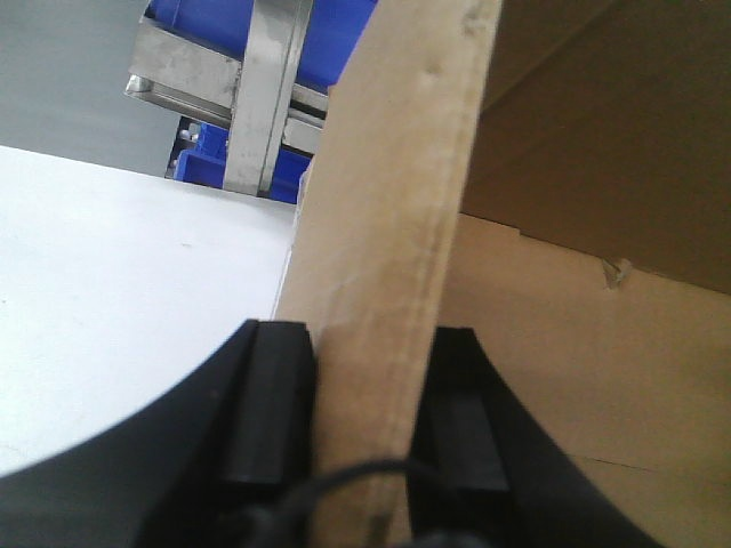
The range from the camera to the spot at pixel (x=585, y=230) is 13.1 inches.
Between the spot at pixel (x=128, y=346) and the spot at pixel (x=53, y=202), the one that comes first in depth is the spot at pixel (x=128, y=346).
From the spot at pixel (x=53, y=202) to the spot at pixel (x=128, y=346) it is 9.2 inches.
